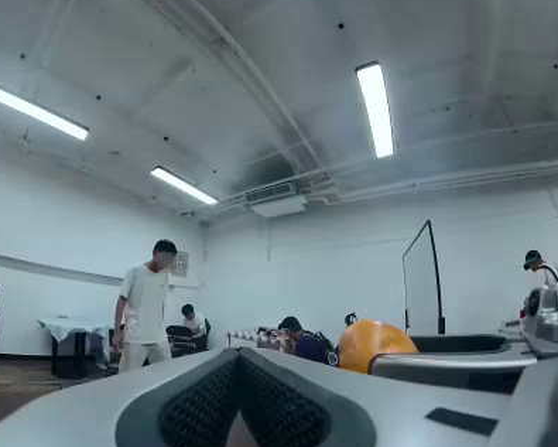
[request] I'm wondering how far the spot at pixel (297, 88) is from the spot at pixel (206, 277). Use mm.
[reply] ~4309 millimeters
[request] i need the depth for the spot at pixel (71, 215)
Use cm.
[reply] ~254.1 centimeters
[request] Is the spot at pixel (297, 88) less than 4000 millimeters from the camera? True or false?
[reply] true
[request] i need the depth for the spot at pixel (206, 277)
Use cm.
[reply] ~485.4 centimeters
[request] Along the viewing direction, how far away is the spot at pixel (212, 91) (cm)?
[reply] ~235.9 centimeters
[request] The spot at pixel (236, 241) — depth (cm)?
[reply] ~483.4 centimeters
